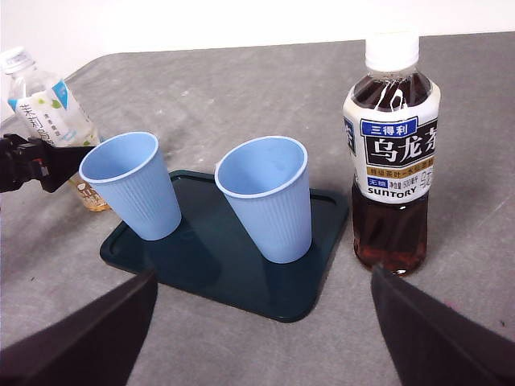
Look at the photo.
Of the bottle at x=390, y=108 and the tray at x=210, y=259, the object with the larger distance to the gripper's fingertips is the tray.
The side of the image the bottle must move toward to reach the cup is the left.
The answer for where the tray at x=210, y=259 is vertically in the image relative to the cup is down.
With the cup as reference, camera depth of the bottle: closer.
